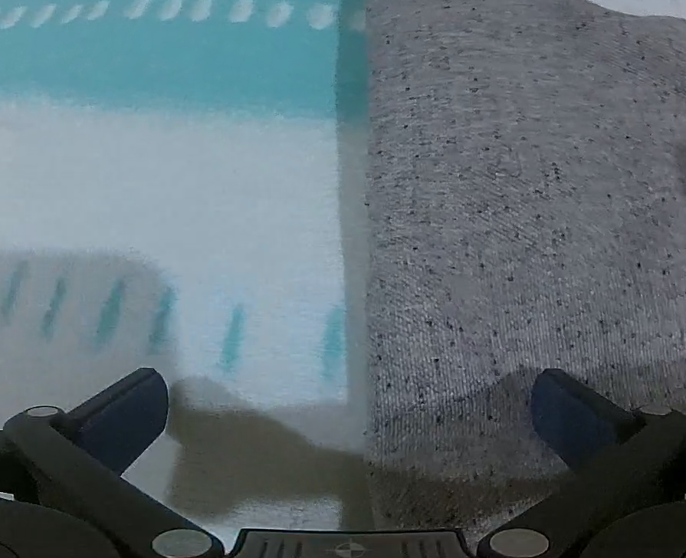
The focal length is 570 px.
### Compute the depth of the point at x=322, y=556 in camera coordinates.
It's roughly 2.5 inches from the lens.

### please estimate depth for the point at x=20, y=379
That's 6.2 inches.

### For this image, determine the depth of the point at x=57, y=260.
It's roughly 7.0 inches from the lens.

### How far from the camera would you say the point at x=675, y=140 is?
6.7 inches from the camera.

